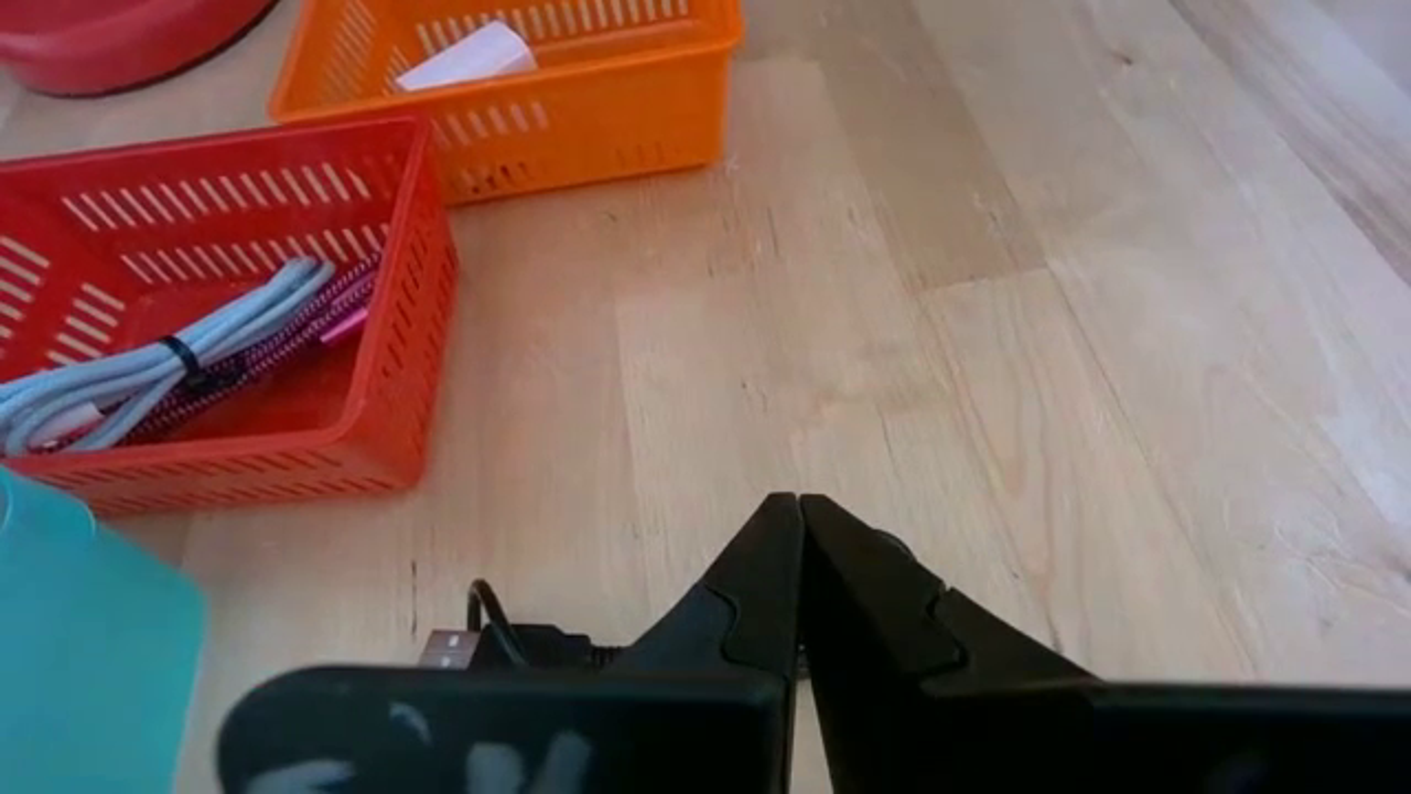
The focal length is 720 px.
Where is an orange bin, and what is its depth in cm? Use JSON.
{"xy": [614, 113], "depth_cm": 23.4}
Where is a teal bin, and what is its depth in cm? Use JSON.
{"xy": [100, 607], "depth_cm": 16.6}
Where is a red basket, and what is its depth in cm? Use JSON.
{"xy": [155, 228], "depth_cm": 24.2}
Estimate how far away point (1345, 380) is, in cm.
20.0
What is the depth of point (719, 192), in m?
0.262
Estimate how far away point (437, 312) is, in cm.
23.0
